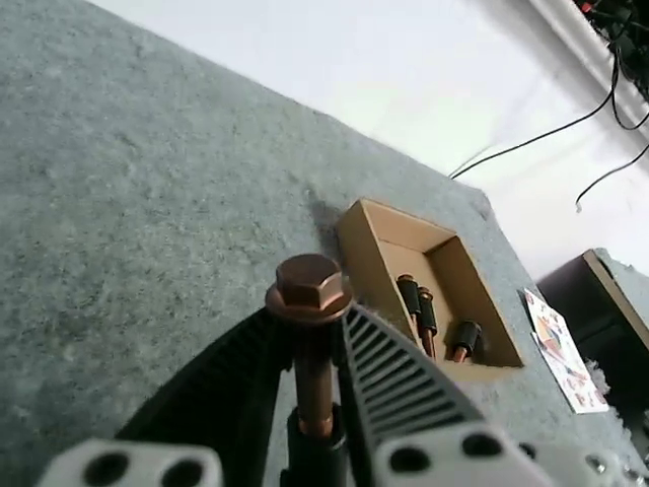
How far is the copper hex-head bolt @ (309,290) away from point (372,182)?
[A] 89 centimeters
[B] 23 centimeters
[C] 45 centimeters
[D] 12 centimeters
C
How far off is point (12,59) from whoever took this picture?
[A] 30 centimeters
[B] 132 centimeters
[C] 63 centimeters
A
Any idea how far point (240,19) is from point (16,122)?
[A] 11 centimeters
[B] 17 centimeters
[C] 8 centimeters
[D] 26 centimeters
D
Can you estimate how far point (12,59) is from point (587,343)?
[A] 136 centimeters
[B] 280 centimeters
A
